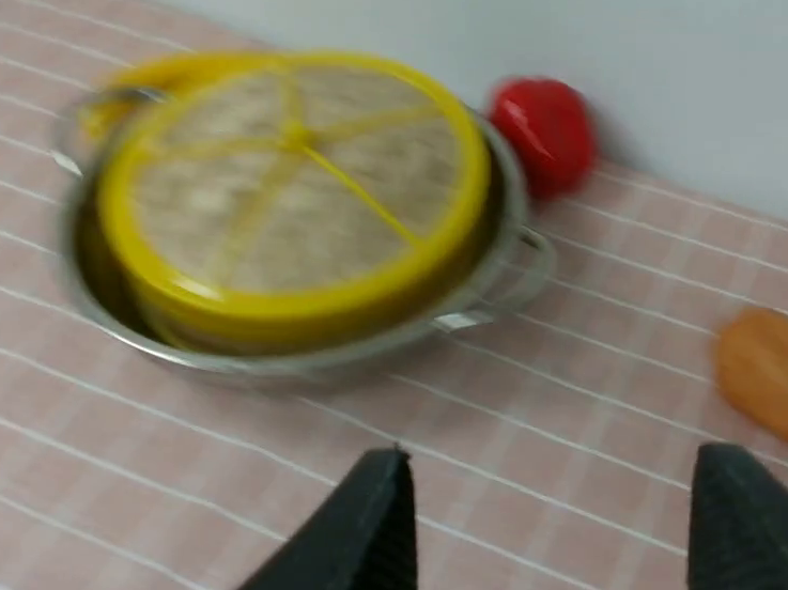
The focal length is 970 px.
**Check whether the width of the lid at (x=297, y=180) is under 10 centimeters.**
no

**Depth of the lid at (x=297, y=180) from the viewer, in cm?**
The camera is 56.4 centimeters from the lid at (x=297, y=180).

